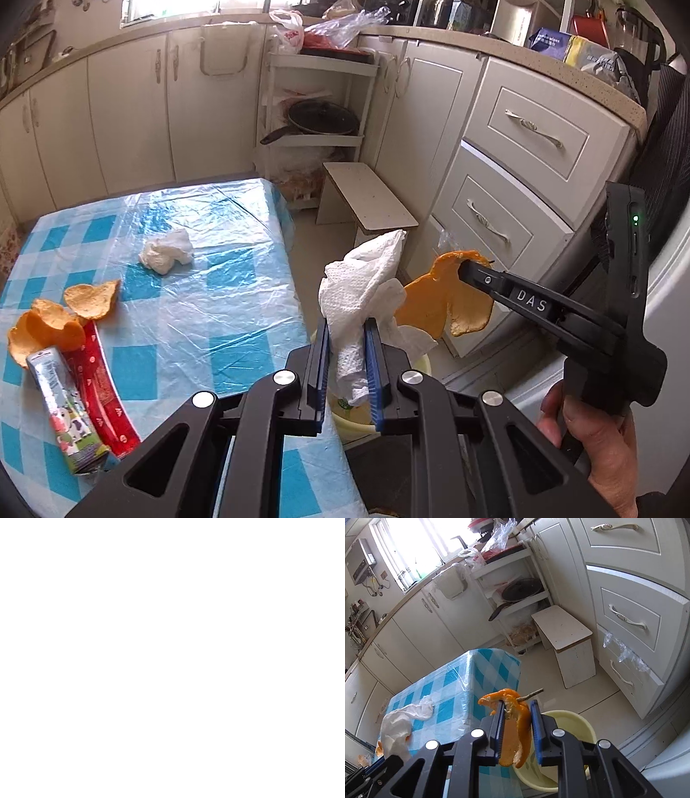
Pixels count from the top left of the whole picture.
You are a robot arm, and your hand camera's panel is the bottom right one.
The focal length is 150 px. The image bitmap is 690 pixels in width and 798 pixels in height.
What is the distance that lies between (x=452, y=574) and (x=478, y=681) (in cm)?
72.0

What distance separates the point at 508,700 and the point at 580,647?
537 millimetres

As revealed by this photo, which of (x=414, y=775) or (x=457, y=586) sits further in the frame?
(x=457, y=586)

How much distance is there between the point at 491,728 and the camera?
0.079 m

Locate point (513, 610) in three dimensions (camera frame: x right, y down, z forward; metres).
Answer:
(-0.020, -0.273, 0.829)

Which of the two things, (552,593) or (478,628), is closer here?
(552,593)

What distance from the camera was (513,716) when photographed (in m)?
0.100

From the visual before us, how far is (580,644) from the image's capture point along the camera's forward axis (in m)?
0.565

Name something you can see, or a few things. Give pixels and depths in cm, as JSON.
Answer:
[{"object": "white stool", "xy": [563, 632], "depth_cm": 59.6}, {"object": "pale yellow bin", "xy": [569, 721], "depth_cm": 36.5}]

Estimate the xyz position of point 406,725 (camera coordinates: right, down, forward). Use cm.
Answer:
(-29.6, 17.2, 28.3)

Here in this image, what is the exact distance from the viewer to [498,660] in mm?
527

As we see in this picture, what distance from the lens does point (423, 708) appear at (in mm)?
312

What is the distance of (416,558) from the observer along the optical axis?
1.071 meters

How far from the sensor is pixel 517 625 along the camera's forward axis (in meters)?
0.940

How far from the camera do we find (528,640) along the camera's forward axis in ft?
3.125

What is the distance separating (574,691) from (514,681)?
0.978 feet

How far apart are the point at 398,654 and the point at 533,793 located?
1.437m

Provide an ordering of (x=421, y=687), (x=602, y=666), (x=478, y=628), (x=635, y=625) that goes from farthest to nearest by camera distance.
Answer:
(x=478, y=628), (x=602, y=666), (x=421, y=687), (x=635, y=625)
